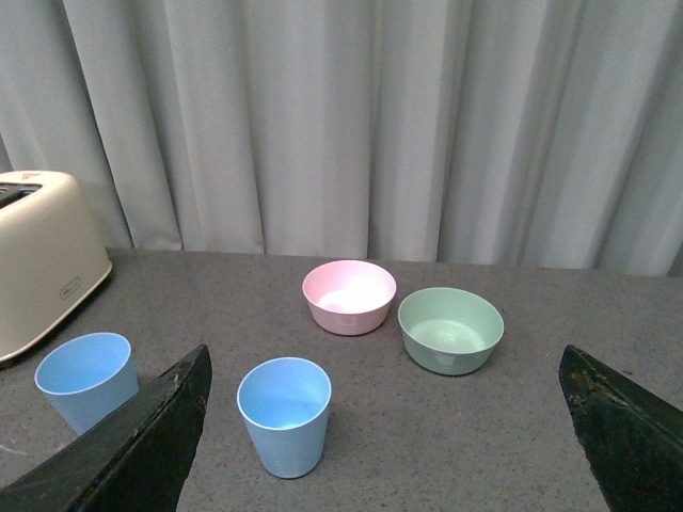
How much farther forward along the gripper's axis is the cup at (285, 394) than the fingertips?
206 mm
In the eye-in-hand camera, how far vertically is the cup at (285, 394) from the gripper's approach line?
Down 237 mm
how much to nudge the hand left or right for the cup at (285, 394)
Left 62 mm
